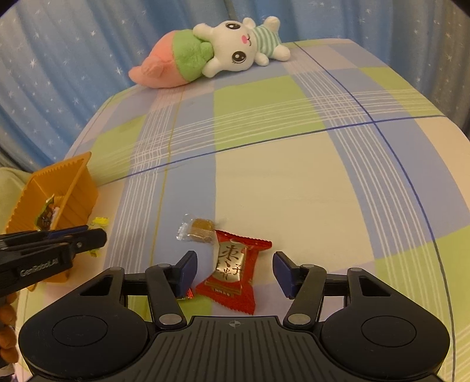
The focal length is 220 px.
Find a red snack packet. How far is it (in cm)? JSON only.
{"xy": [229, 287], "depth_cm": 15.9}
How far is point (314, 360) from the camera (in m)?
0.040
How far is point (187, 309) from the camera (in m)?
0.179
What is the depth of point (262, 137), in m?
0.274
